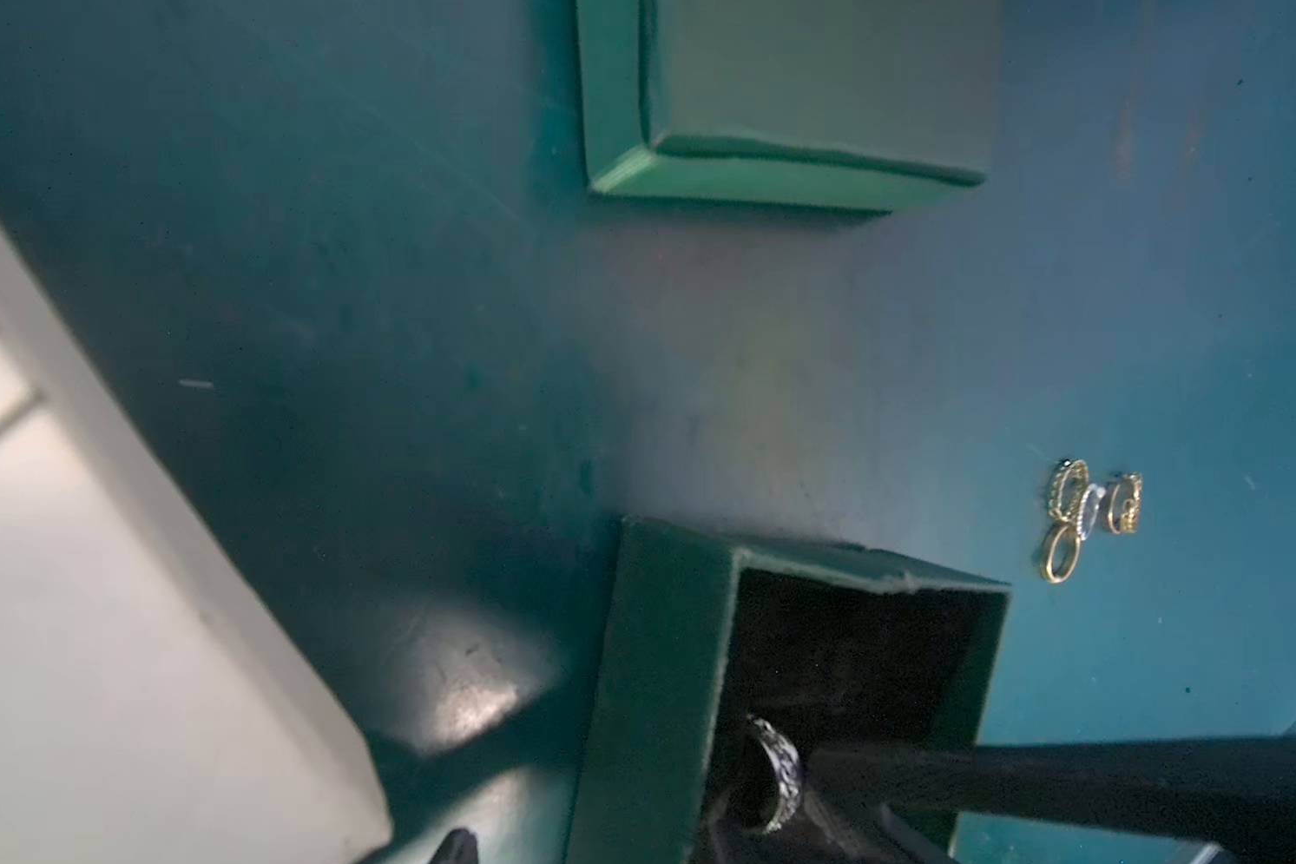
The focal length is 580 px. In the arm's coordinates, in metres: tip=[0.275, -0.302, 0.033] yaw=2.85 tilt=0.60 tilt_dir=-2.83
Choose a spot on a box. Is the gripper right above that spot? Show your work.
Box: at (657, 710)
Going straight down, the gripper lands at: (543, 761)
Gap right in the image ~ 0.014 m
Gap up in the image ~ 0.014 m
Image right, in the arm's axes = (cos(yaw), sin(yaw)) = (cos(2.85), sin(2.85)) = (-0.958, 0.287)
Image up, in the arm's axes = (-sin(yaw), cos(yaw)) = (-0.287, -0.958)
Move = gap right * image right + gap up * image up = 0.014 * (-0.958, 0.287) + 0.014 * (-0.287, -0.958) = (-0.017, -0.009) m
Target = tip + move = (0.275, -0.302) + (-0.017, -0.009) = (0.258, -0.311) m
Distance to move = sqrt((-0.017)**2 + (-0.009)**2) = 0.019 m
Lined up (within 0.02 m)? 0.019 < 0.02, so yes
